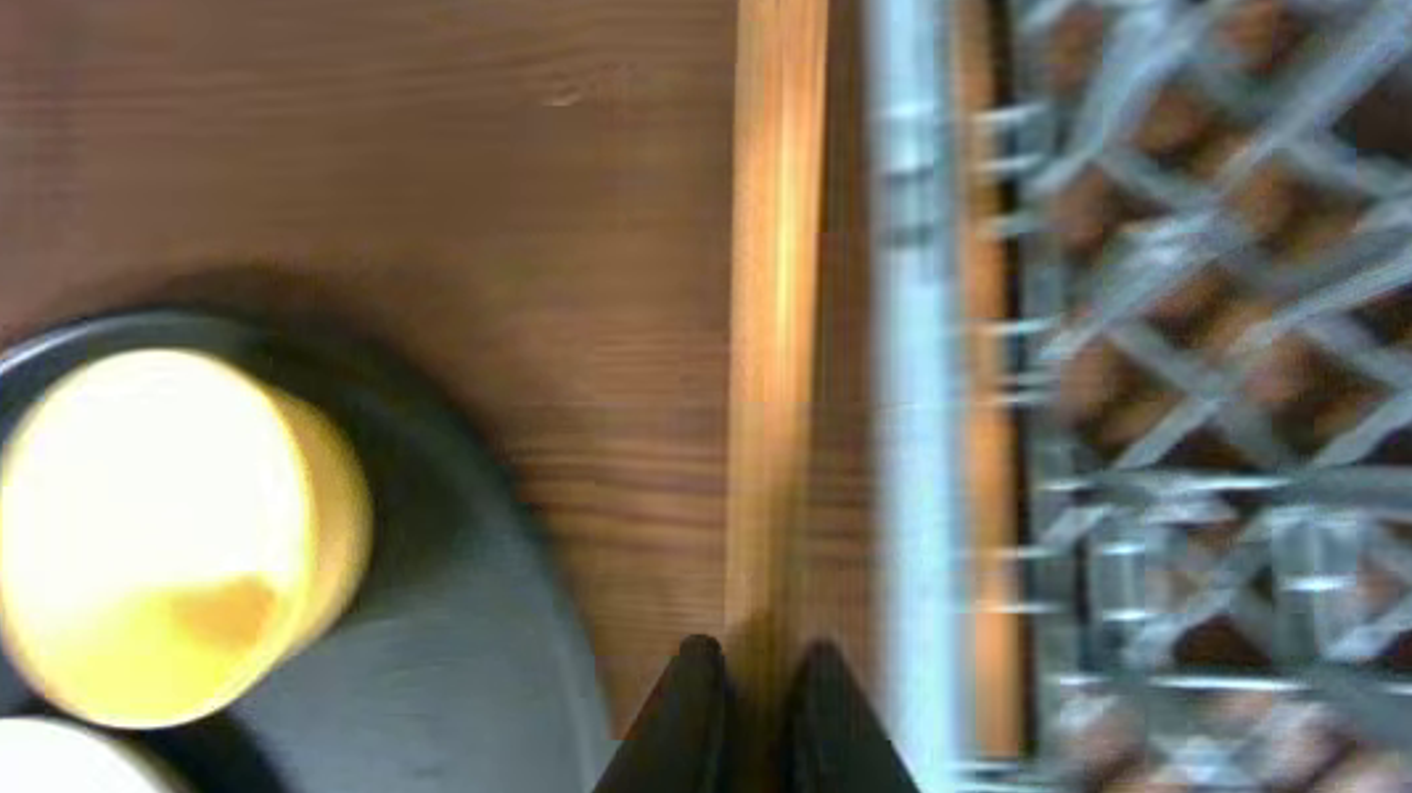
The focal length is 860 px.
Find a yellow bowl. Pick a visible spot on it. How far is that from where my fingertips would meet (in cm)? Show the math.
Where the fingertips would meet: pixel (754, 682), depth ≈ 9.5 cm
Yellow bowl: pixel (178, 500), depth ≈ 31.8 cm
Forward = object depth − fingertip depth = 31.8 − 9.5 = 22.3 cm
Right of the fingertips ≈ -21.6 cm
Down from the fingertips ≈ 1.5 cm
Straight-line distance = √(forward² + right² + down²) = √(22.3² + (-21.6)² + 1.5²) = 31.1 cm
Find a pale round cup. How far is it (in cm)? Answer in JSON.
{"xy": [33, 781], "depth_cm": 32.2}
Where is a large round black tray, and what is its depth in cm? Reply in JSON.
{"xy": [421, 736], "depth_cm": 29.8}
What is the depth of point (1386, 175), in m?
0.249
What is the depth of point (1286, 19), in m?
0.257
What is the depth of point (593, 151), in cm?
31.5
